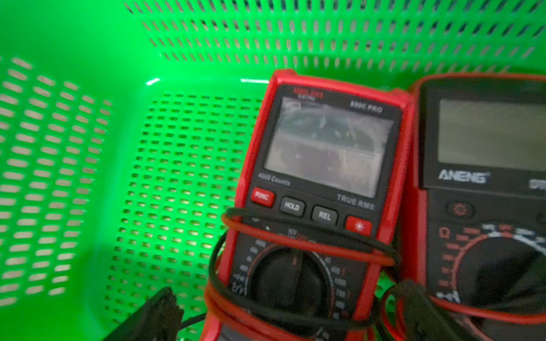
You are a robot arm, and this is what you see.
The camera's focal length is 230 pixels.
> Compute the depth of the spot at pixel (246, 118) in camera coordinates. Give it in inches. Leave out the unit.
7.3
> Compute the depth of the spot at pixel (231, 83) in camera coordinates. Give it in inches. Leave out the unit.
7.7
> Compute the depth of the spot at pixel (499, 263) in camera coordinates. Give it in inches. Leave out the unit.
4.1
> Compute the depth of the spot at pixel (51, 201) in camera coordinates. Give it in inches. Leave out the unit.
6.5
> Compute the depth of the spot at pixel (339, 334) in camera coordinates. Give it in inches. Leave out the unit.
3.9
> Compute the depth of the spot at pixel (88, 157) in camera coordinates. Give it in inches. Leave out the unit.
7.2
